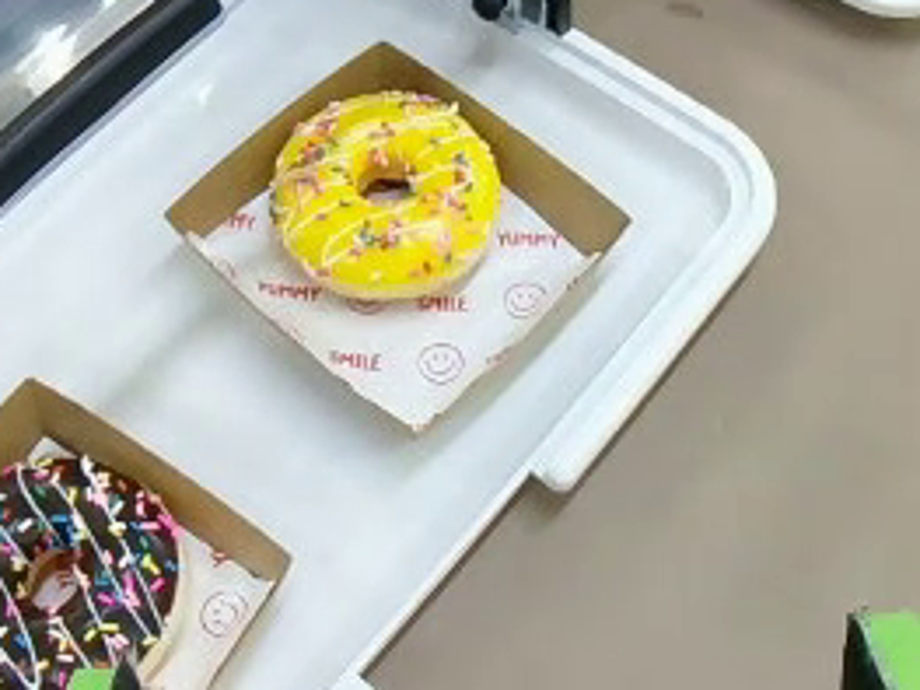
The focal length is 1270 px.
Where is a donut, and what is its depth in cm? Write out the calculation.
Location: (386, 183)
Edge pixels: (274, 196), (498, 196)
Size in the image = 498 - 274 = 224 px
Physical size ≈ 9.0 cm
Distance = focal length × physical size / size in the image = 1270 × 9.0 / 224 = 51.0 cm
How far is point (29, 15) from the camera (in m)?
0.359
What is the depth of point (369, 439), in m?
0.485
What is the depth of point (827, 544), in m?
0.471
